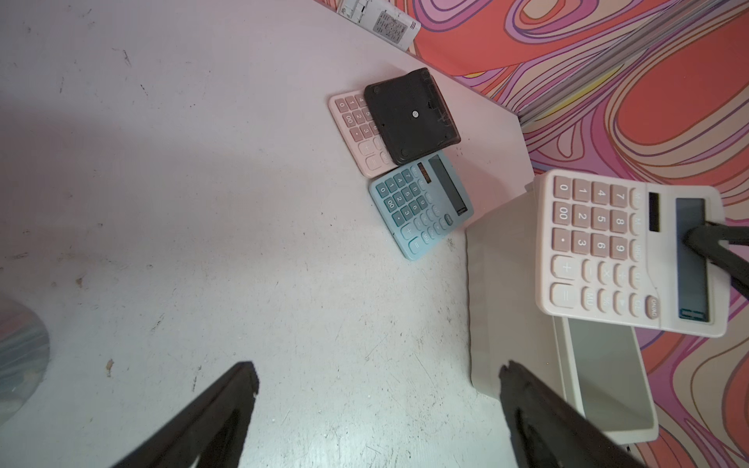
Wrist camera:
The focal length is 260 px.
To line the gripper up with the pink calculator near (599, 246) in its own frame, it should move 20 cm to the right and 3 cm down.
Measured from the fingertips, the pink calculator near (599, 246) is 24 cm away.
